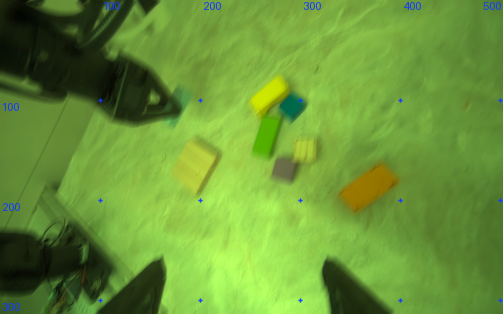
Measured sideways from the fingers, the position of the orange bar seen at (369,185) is 6 in to the right.
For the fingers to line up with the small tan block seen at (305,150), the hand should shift 4 in to the right.
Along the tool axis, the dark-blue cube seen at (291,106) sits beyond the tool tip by 9 in.
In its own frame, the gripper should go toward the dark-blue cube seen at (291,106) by 3 in to the right and 2 in up.
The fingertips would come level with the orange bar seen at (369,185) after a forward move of 4 in.
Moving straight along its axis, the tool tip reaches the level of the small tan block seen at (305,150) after 7 in.
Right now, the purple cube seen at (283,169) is 7 in from the gripper tips.
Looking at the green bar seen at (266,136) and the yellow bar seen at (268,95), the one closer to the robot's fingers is the green bar.
